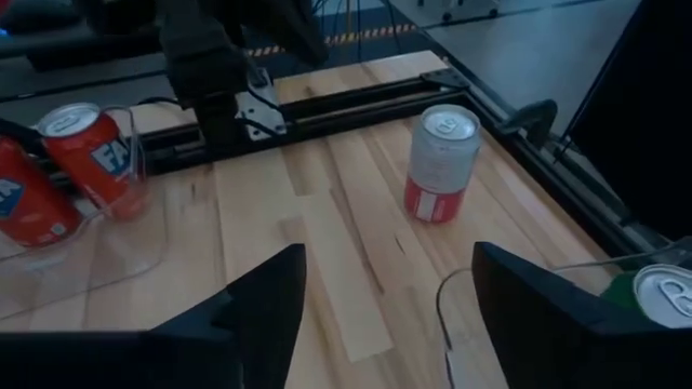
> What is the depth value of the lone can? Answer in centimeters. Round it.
33 cm.
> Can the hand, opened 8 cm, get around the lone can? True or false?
True.
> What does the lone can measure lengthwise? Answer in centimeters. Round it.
13 cm.
